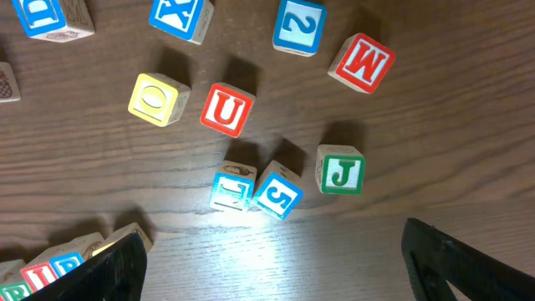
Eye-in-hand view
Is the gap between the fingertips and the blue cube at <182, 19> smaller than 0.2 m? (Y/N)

Y

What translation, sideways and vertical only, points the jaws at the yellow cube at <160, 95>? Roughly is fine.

Left 0.07 m, up 0.03 m

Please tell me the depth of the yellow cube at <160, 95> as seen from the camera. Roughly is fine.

0.19 m

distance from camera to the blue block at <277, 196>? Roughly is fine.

0.20 m

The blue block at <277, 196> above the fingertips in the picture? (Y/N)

Y

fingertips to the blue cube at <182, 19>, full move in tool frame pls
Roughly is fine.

Left 0.05 m, up 0.07 m, forward 0.12 m

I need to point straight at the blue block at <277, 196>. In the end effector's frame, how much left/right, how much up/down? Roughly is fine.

Right 0.01 m, down 0.05 m

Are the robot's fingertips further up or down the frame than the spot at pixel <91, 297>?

Up

